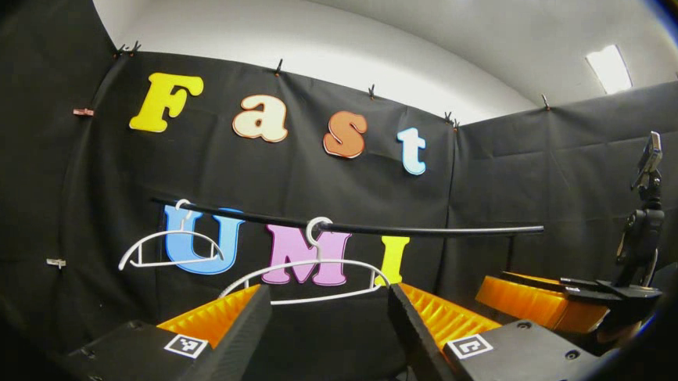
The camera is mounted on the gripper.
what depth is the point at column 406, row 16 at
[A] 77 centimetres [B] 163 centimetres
B
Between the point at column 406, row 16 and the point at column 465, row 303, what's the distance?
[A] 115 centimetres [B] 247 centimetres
B
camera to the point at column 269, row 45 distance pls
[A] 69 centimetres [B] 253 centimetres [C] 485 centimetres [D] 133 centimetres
D
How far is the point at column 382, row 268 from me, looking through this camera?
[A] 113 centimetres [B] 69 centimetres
A
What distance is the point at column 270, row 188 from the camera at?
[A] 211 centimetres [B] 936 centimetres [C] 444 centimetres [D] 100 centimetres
D
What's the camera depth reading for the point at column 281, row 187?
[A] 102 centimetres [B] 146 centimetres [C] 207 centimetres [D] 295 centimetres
A
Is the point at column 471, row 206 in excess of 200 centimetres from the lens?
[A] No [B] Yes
A
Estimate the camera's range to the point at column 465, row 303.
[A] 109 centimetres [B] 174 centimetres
A
